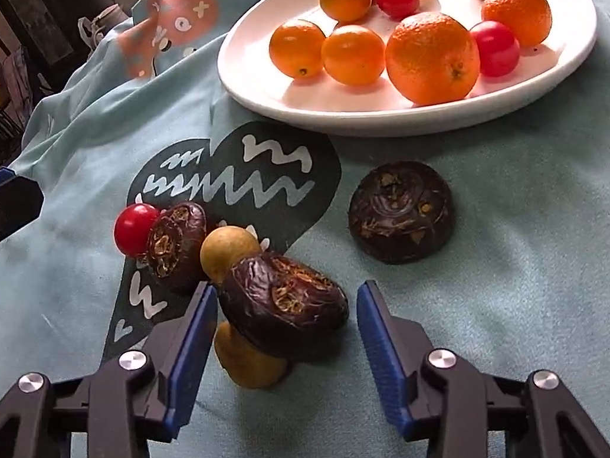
To push the red cherry tomato @ (x=498, y=49) toward the dark fruit @ (x=400, y=209), should I put my hand on the left or right side of the red cherry tomato @ (x=498, y=49), as seen from the camera?
right
Zoomed in at the top of this image and scrolling down, which of the dark fruit @ (x=400, y=209) or the red cherry tomato @ (x=498, y=49) comes into view first?
the red cherry tomato
Want the dark fruit @ (x=400, y=209) closer to the image centre? Push it from which side, left or right?
right
Does a band rising from the image's bottom edge touch the dark fruit @ (x=400, y=209) before it touches the red cherry tomato @ (x=498, y=49)?
yes
